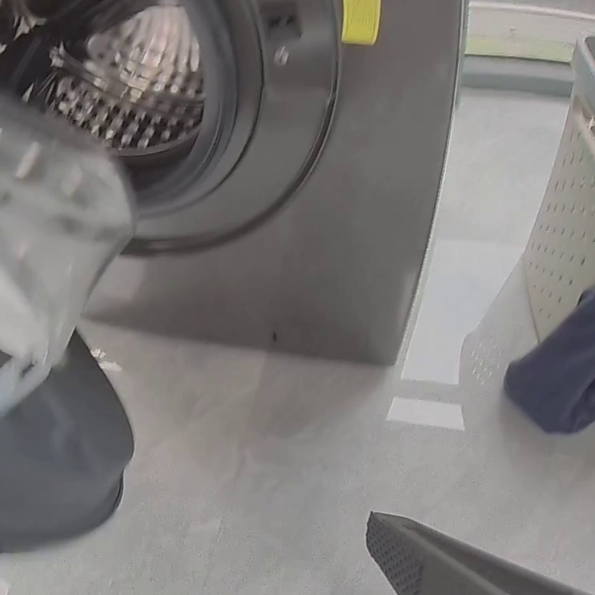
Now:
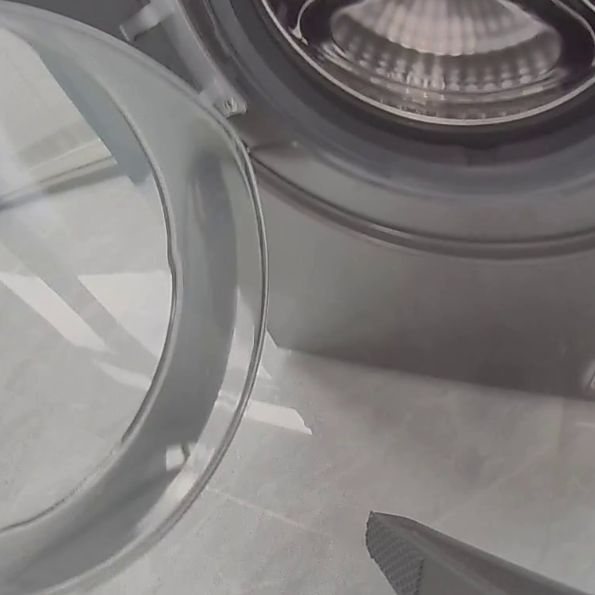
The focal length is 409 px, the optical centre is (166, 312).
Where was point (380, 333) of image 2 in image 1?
[114, 303]
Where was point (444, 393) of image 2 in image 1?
[175, 347]
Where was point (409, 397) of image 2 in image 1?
[149, 350]
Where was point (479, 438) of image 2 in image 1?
[196, 381]
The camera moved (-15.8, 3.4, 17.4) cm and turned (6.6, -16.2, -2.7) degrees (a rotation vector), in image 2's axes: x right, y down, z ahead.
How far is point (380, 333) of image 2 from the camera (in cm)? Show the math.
Same point in image 1: (114, 303)
Lens distortion: too large to triangulate
Depth by eye ~ 45.8 cm
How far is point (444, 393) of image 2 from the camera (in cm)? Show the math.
Same point in image 1: (175, 347)
Lens distortion: too large to triangulate
Depth by eye ~ 45.6 cm
